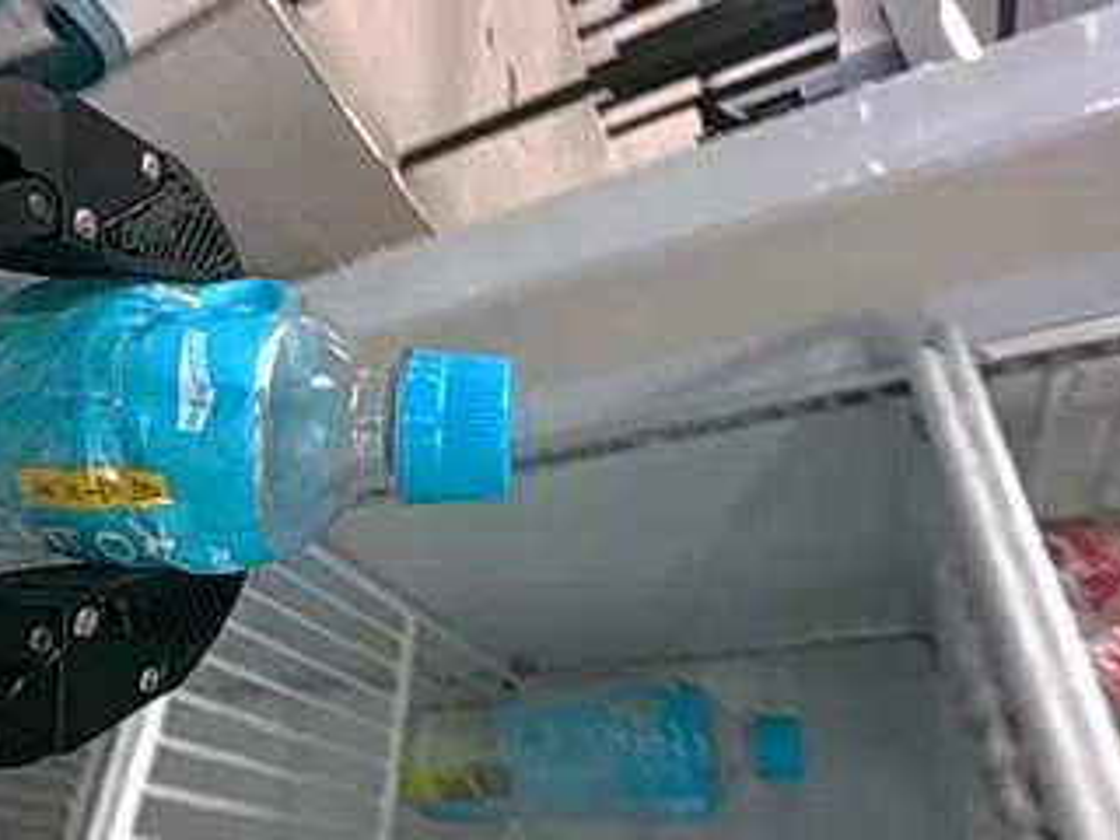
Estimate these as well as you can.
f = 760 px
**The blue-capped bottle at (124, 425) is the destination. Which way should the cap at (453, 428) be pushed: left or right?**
left

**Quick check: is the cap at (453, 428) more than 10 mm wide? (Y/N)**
Y

